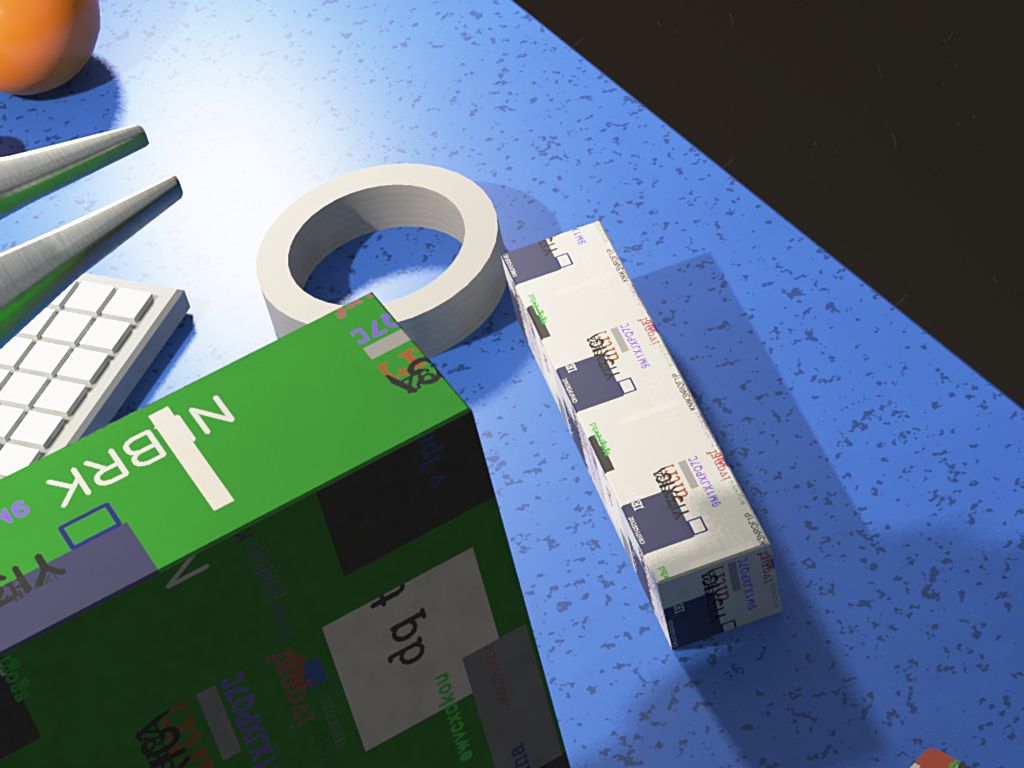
Question: Depth order question: does pixel (x=265, y=340) come after pixel (x=873, y=51) going away from the camera? (yes/no)
Answer: no

Question: The box @ (x=642, y=437) is it farther from camera than pixel (x=862, y=237)? (yes/no)
Answer: no

Question: Can you see whether pixel (x=151, y=466) or pixel (x=119, y=398) is farther from the camera?
Answer: pixel (x=119, y=398)

